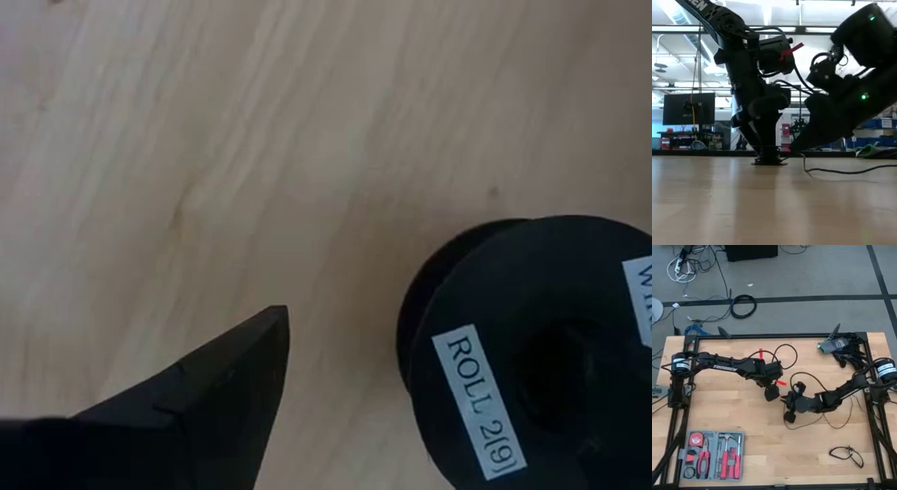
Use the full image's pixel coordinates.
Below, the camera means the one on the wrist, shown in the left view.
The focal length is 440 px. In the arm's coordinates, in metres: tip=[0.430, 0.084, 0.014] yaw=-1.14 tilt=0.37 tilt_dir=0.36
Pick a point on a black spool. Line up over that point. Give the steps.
Black spool: at (554, 361)
Going straight down, the gripper lands at: (412, 325)
Offset right in the picture ~ 0.027 m
Offset up in the picture ~ -0.005 m
Picture right, in the arm's axes = (cos(yaw), sin(yaw)) = (cos(-1.14), sin(-1.14)) = (0.418, -0.909)
Picture up, in the arm's axes = (-sin(yaw), cos(yaw)) = (0.909, 0.418)
Move = offset right * picture right + offset up * picture up = 0.027 * (0.418, -0.909) + (-0.005) * (0.909, 0.418) = (0.007, -0.027) m
Goal = tip + move = (0.430, 0.084) + (0.007, -0.027) = (0.437, 0.057) m
Distance to move = sqrt(0.007**2 + (-0.027)**2) = 0.028 m
Lined up to begin with (within 0.02 m)? 0.028 >= 0.02, so no
